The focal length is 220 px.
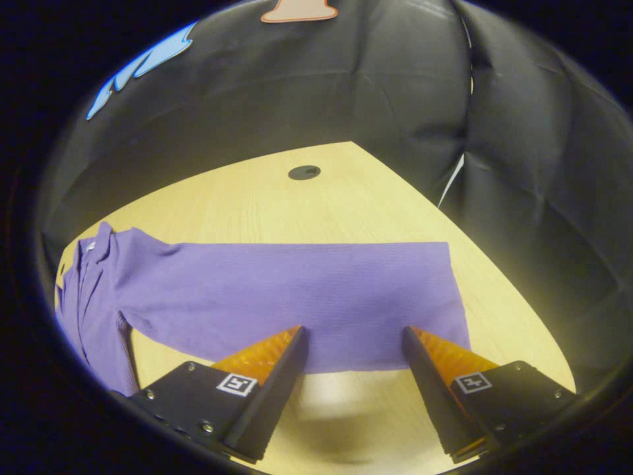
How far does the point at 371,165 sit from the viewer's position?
13.07 inches

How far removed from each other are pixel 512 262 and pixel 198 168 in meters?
0.794

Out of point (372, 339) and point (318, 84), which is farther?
point (318, 84)

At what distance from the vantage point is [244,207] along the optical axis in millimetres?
272

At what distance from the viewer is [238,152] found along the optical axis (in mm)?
429

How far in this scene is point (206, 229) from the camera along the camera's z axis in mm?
245

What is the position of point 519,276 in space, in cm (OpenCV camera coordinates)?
(47.8, 10.5, 32.6)

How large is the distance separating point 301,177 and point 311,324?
0.248 meters

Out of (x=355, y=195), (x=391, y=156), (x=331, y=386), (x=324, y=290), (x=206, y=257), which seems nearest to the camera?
(x=331, y=386)

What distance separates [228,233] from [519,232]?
1.870 feet

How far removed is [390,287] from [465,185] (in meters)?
0.476

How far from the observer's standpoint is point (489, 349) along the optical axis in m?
0.095

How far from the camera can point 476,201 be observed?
41.8cm

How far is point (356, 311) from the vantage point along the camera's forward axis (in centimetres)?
14.7

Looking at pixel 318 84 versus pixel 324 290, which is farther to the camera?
pixel 318 84

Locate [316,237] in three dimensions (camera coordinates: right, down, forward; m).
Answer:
(0.000, 0.000, 0.210)

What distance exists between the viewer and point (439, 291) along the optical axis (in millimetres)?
145
